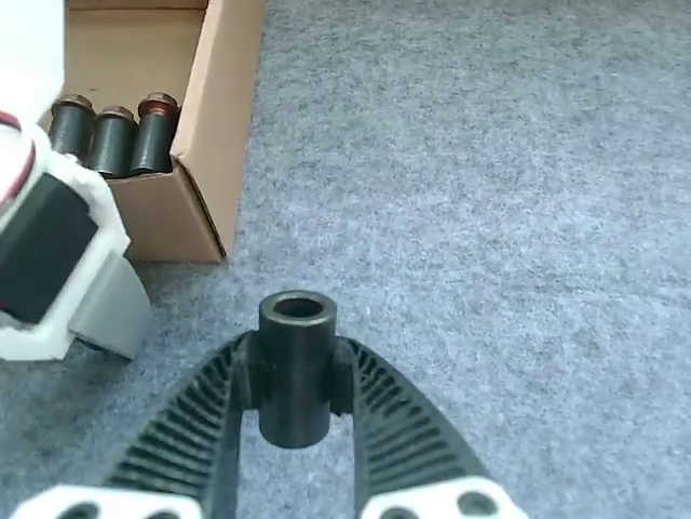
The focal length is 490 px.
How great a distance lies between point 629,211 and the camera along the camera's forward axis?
0.217 m

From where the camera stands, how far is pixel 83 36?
11.24 inches

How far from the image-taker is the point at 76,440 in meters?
0.175

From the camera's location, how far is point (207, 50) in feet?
0.602

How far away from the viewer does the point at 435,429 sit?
0.305 ft

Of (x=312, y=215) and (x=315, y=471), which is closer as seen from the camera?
(x=315, y=471)

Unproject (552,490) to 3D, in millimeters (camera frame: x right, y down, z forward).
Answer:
(65, 75, 160)

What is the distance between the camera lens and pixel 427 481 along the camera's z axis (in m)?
0.081

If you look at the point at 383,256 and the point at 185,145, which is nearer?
the point at 185,145

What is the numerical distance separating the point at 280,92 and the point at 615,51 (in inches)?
7.43

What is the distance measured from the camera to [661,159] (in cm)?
23.3

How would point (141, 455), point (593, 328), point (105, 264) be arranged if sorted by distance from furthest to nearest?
point (593, 328) → point (105, 264) → point (141, 455)

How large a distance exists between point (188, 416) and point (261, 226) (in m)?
0.130

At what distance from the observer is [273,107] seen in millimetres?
254

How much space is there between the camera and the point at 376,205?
221 millimetres

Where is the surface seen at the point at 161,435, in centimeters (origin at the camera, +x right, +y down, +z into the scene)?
(-3.5, 3.2, 9.0)

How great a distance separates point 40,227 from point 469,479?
10.6cm

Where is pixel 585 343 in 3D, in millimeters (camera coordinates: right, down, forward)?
(88, 32, 186)

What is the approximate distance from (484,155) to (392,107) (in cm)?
5.4

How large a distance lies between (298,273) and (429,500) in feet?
0.455

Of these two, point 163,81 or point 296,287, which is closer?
point 296,287

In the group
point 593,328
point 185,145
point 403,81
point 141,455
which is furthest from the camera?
point 403,81

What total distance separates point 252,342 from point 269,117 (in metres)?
0.159
